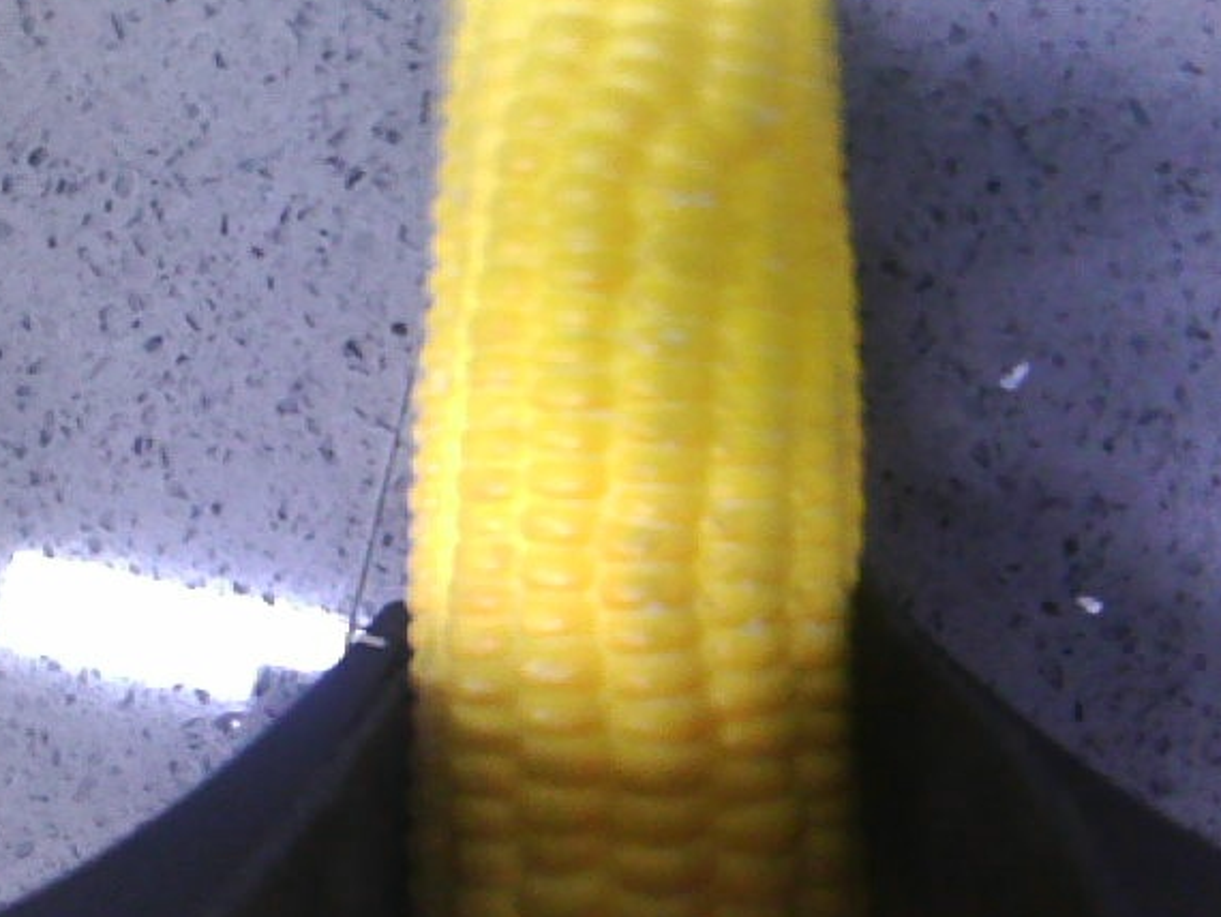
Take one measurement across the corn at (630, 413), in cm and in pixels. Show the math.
True size ≈ 4.3 cm
Edges: (418, 413), (857, 413)
Apparent size = 857 − 418 = 439 px
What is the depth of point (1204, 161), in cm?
14.1
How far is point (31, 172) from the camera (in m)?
0.14
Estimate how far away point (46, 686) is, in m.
0.14
